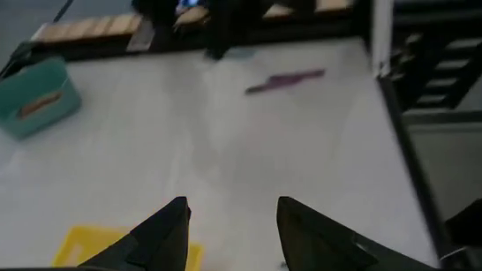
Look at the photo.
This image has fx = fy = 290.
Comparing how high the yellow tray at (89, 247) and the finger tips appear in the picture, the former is lower.
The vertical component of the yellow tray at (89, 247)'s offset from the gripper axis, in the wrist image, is 0.152 meters down.
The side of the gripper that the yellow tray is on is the left.
